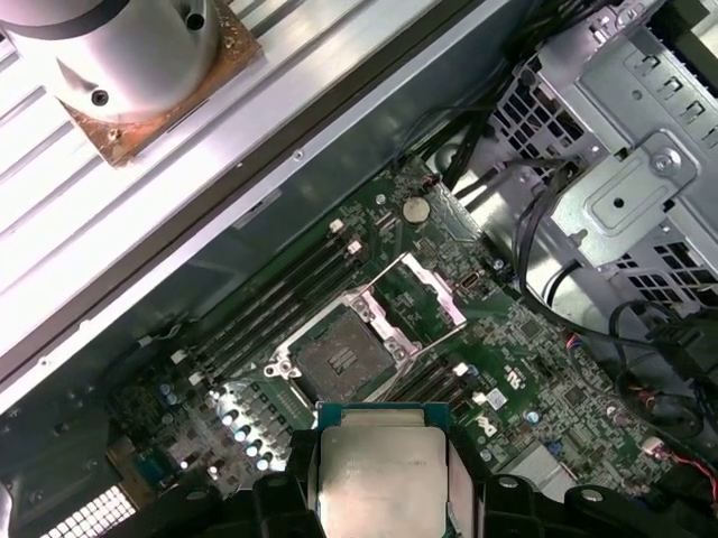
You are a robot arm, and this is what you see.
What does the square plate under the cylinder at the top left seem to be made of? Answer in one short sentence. It seems to be made of copper.
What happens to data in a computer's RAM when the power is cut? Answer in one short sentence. It is lost, because ordinary RAM needs power to keep its data.
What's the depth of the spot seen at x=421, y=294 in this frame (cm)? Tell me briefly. The camera is 33.3 centimeters from the spot seen at x=421, y=294.
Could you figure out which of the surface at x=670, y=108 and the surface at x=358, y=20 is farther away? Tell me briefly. I think the surface at x=358, y=20.
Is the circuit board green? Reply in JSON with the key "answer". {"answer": "yes"}
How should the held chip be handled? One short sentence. Hold it by its edges and avoid touching the contacts underneath.
